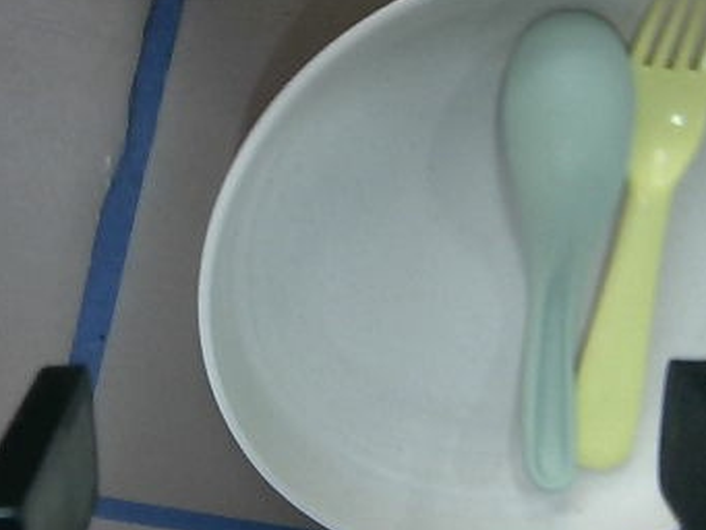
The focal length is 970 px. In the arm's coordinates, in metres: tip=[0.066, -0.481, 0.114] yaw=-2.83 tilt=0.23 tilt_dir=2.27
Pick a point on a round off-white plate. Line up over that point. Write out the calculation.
Round off-white plate: at (361, 288)
Spot straight below the gripper: (319, 117)
Offset right in the image ≈ 0.012 m
Offset up in the image ≈ -0.056 m
Image right, in the arm's axes = (cos(yaw), sin(yaw)) = (cos(-2.83), sin(-2.83)) = (-0.952, -0.307)
Image up, in the arm's axes = (-sin(yaw), cos(yaw)) = (0.307, -0.952)
Move = offset right × image right + offset up × image up = 0.012 × (-0.952, -0.307) + (-0.056) × (0.307, -0.952) = (-0.029, 0.050) m
New position = tip + move = (0.066, -0.481) + (-0.029, 0.050) = (0.037, -0.431) m
Length of the move = √((-0.029)² + 0.050²) = 0.058 m
Lined up already (within 0.02 m)? 0.058 ≥ 0.02, so no
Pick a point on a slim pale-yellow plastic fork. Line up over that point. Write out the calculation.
Slim pale-yellow plastic fork: at (678, 40)
Spot straight below the gripper: (319, 117)
Offset right in the image ≈ 0.094 m
Offset up in the image ≈ 0.021 m
Image right, in the arm's axes = (cos(yaw), sin(yaw)) = (cos(-2.83), sin(-2.83)) = (-0.952, -0.307)
Image up, in the arm's axes = (-sin(yaw), cos(yaw)) = (0.307, -0.952)
Move = offset right × image right + offset up × image up = 0.094 × (-0.952, -0.307) + 0.021 × (0.307, -0.952) = (-0.083, -0.049) m
New position = tip + move = (0.066, -0.481) + (-0.083, -0.049) = (-0.017, -0.530) m
Length of the move = √((-0.083)² + (-0.049)²) = 0.096 m
Lined up already (within 0.02 m)? 0.096 ≥ 0.02, so no
